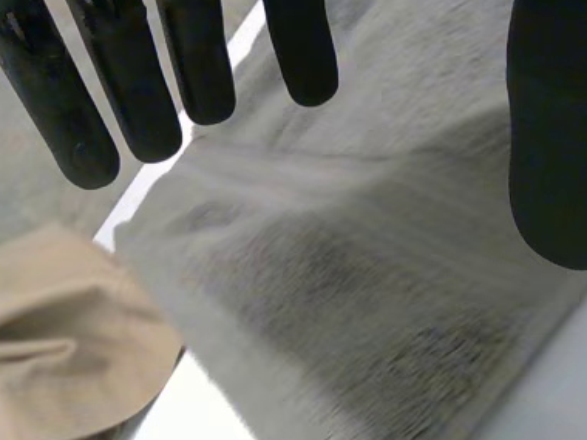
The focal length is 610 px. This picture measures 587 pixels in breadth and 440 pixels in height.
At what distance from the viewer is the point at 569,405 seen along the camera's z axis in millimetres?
119

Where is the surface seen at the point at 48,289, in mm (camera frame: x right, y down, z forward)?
(-111, 32, 273)

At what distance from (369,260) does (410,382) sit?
5.2 cm

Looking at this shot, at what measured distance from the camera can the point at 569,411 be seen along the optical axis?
0.387 ft

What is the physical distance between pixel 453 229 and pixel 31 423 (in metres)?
0.179

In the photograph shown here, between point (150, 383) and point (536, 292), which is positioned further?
point (150, 383)

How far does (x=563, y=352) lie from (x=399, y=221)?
0.078 metres

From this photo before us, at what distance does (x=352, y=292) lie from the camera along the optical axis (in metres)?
0.194

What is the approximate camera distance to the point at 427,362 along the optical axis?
153 millimetres

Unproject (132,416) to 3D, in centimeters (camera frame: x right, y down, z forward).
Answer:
(-7.0, 8.5, 25.9)

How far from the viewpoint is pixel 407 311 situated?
6.75 inches

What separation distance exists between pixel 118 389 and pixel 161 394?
0.075 ft

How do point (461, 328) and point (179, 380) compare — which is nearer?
point (461, 328)

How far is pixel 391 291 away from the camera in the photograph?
181 millimetres

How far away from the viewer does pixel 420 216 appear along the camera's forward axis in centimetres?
19.1

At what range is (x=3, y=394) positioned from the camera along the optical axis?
0.791 feet

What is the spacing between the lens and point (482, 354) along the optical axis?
141 millimetres

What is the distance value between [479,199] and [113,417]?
177mm

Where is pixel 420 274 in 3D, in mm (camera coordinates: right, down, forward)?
(37, 16, 177)

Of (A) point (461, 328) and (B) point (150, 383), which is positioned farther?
(B) point (150, 383)

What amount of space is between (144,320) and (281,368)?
0.099 meters
